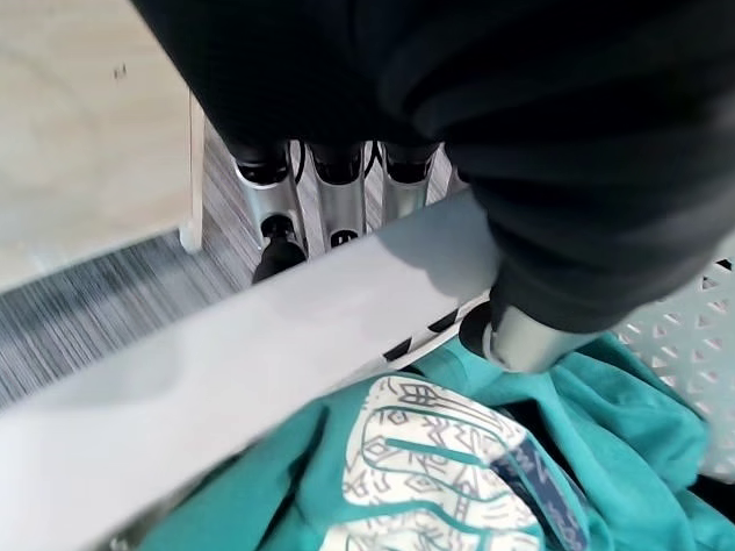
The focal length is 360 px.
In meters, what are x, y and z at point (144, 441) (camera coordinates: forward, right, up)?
(0.069, -0.042, -0.032)

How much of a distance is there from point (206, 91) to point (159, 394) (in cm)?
5.7

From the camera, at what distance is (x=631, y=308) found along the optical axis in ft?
0.226

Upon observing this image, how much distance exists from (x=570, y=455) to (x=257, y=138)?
0.135 meters

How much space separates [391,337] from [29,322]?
0.646 m

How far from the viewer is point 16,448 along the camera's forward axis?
0.206 ft

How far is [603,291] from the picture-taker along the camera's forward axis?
65 millimetres

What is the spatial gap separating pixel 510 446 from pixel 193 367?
0.263 ft

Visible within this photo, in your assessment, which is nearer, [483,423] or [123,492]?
[123,492]

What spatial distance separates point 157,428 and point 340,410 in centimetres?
4.3

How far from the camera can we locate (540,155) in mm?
54

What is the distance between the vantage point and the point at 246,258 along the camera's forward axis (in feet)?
2.051

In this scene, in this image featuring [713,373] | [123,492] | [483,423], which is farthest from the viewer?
[713,373]

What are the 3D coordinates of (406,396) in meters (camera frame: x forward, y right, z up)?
(0.097, 0.011, -0.033)

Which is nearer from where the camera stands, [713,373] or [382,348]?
[382,348]

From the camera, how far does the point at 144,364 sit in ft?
0.228

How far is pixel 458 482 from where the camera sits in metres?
0.087

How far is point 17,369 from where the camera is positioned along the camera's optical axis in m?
0.496

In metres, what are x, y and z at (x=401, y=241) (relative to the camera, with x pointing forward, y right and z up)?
(0.082, 0.008, 0.008)

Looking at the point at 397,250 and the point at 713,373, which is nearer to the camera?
the point at 397,250

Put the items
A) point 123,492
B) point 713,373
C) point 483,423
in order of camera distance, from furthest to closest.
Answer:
point 713,373 → point 483,423 → point 123,492

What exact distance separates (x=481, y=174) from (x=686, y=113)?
0.087ft

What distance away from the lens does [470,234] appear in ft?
0.275
